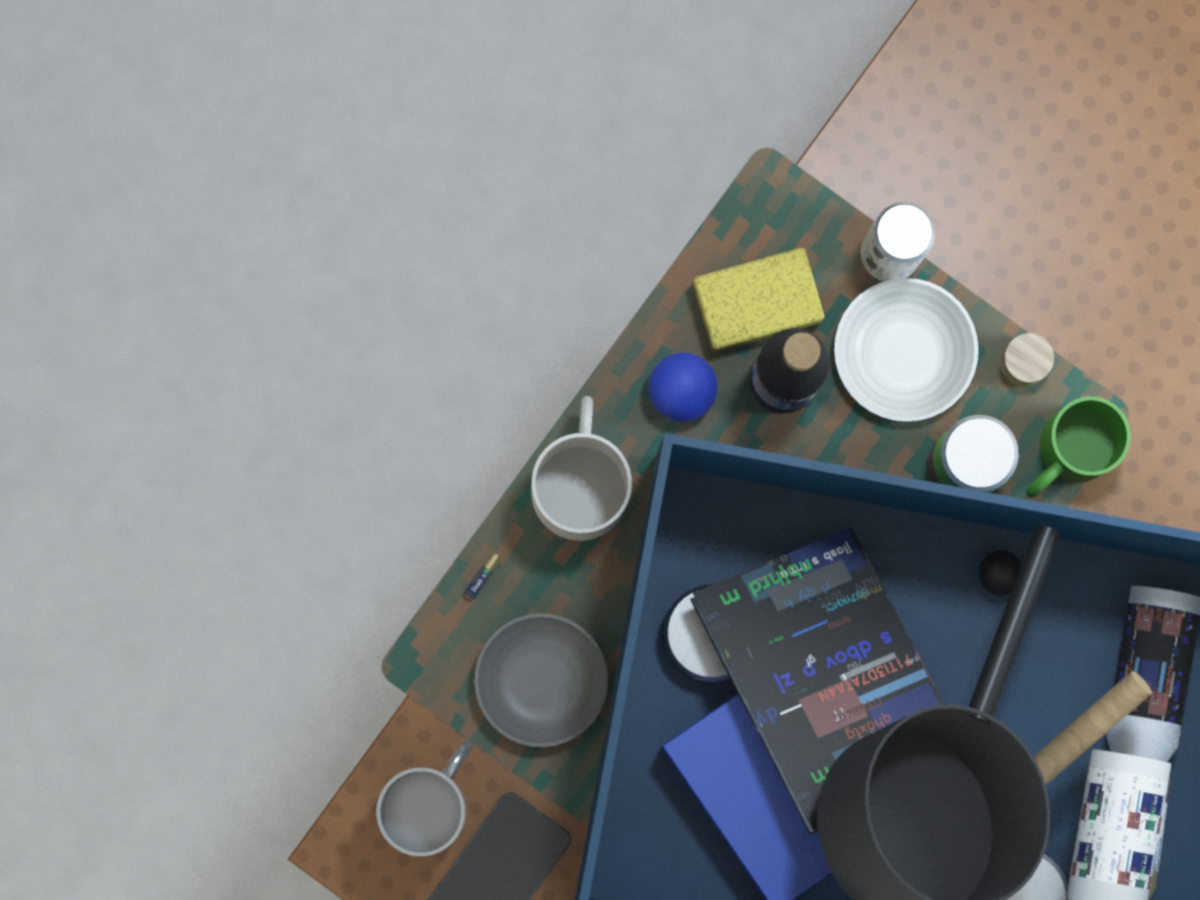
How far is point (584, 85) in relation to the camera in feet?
14.359

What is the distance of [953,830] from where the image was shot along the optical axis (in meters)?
3.283

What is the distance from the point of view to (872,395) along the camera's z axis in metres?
3.445

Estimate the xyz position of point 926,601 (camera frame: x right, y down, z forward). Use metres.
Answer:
(0.288, 0.133, 3.439)

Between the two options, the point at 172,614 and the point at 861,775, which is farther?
the point at 172,614

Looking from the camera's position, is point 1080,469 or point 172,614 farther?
point 172,614

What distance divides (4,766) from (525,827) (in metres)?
1.066

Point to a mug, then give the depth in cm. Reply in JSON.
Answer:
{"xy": [424, 807], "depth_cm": 341.4}

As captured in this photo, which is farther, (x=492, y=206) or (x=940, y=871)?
(x=492, y=206)

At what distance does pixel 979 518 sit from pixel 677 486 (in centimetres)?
26.8

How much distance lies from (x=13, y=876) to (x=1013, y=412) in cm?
140.0

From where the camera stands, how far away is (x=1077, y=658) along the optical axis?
3.438 metres

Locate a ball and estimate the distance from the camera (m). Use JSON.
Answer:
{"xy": [682, 387], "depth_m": 3.393}

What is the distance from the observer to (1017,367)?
3423 mm

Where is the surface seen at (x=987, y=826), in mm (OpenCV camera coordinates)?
(327, 318, 3297)

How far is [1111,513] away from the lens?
345.3 centimetres

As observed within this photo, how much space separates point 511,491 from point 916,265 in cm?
40.8

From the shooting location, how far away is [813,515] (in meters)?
3.444

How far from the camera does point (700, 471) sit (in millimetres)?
3438
